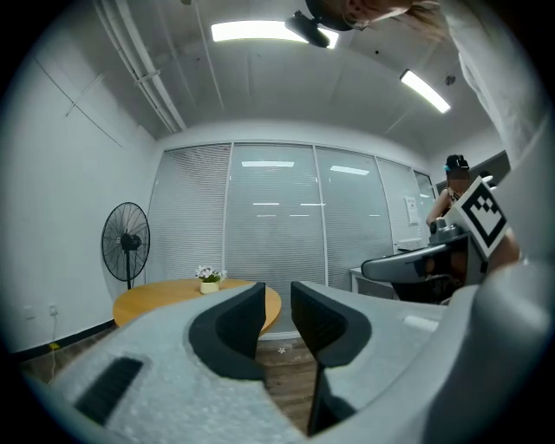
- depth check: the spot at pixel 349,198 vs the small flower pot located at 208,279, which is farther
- The spot at pixel 349,198
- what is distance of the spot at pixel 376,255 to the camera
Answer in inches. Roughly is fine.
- 58 inches
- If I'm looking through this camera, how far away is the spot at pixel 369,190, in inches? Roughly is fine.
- 65 inches
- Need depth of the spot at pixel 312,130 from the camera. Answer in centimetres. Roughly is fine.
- 172 centimetres
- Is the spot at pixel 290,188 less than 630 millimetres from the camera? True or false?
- False
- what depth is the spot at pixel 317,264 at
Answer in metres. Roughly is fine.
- 1.37 metres
